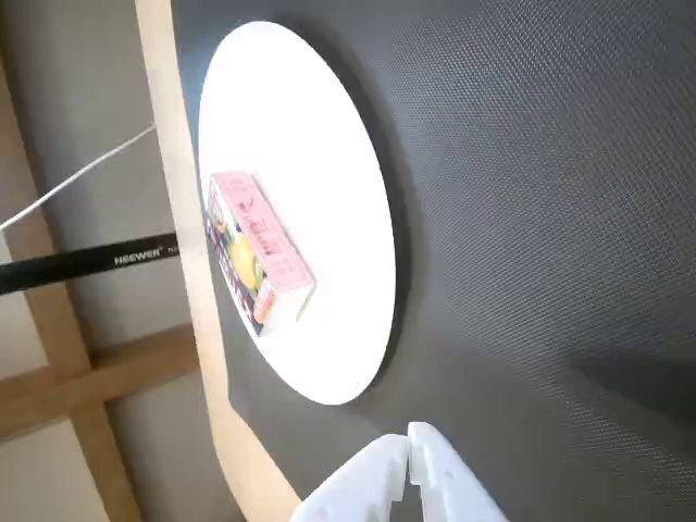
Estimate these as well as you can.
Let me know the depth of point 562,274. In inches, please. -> 5.8
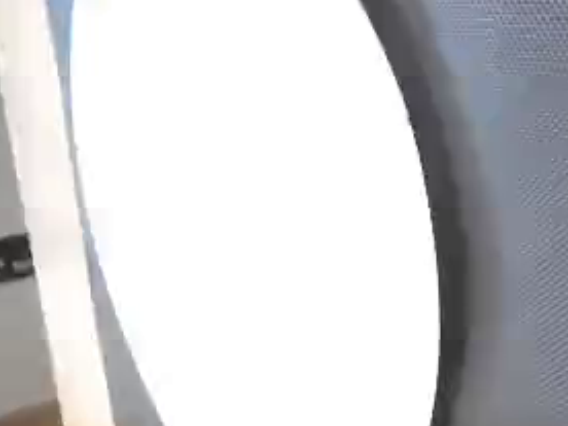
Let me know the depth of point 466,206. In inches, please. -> 6.6
